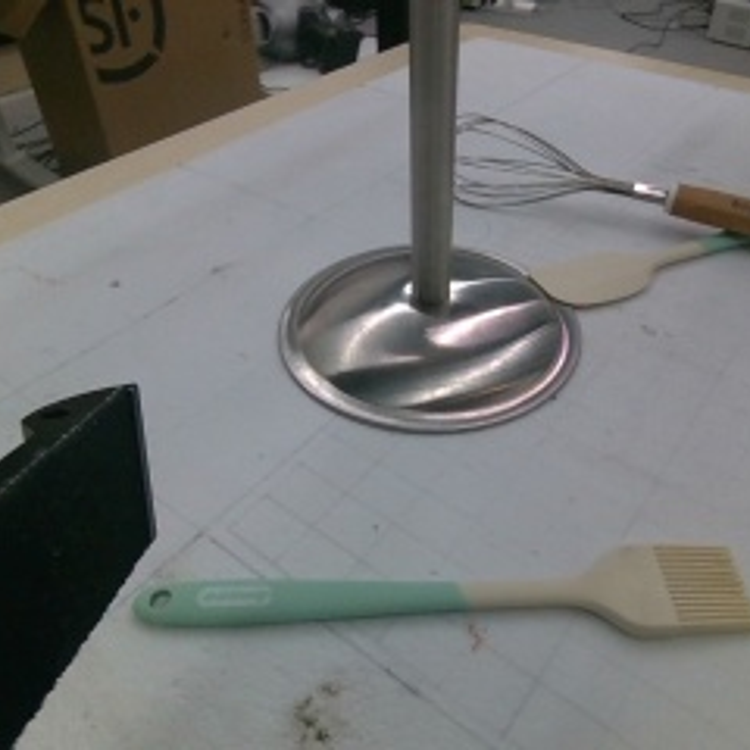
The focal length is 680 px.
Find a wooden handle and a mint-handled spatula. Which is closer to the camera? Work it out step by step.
Wooden handle: pixel (720, 210), depth ~ 38.4 cm
Mint-handled spatula: pixel (667, 589), depth ~ 22.3 cm
Comparison: 22.3 < 38.4
Closer: mint-handled spatula
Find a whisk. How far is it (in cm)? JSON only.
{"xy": [529, 176], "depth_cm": 46.7}
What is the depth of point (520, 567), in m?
0.236
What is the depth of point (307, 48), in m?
2.385
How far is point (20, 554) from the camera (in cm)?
6.9
